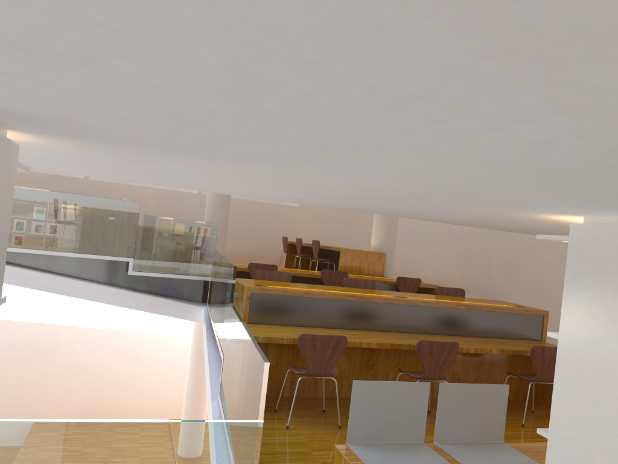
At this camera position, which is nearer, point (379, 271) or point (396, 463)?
point (396, 463)

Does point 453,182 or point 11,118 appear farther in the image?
point 453,182

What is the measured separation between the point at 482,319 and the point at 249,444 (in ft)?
11.2

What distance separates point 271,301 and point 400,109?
4064 mm

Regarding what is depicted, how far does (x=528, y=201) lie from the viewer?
1.50m

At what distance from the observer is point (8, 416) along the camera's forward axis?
1014cm

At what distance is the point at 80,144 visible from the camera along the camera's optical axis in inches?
53.5

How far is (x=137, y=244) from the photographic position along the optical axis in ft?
23.7

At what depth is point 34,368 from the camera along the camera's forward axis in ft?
33.7

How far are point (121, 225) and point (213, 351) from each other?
244 cm

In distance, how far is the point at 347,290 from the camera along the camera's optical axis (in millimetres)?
5307

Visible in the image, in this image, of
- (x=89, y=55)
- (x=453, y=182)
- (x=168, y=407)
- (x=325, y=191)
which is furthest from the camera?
(x=168, y=407)

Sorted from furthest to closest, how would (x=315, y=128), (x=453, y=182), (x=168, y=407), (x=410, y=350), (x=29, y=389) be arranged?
(x=168, y=407)
(x=29, y=389)
(x=410, y=350)
(x=453, y=182)
(x=315, y=128)

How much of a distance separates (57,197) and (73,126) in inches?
250

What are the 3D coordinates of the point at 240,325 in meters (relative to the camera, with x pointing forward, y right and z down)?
(3.64, -0.47, 0.64)

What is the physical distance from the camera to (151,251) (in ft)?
23.9

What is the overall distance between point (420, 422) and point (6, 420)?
2.01 m

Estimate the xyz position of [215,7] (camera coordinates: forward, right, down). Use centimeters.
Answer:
(43, -7, -18)

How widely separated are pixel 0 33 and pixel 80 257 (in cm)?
694

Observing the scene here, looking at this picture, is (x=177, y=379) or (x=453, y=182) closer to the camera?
(x=453, y=182)

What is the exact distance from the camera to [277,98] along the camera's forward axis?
683 millimetres

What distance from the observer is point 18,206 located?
666cm

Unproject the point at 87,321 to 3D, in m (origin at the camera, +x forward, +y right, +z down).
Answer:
(10.64, -4.40, 1.77)
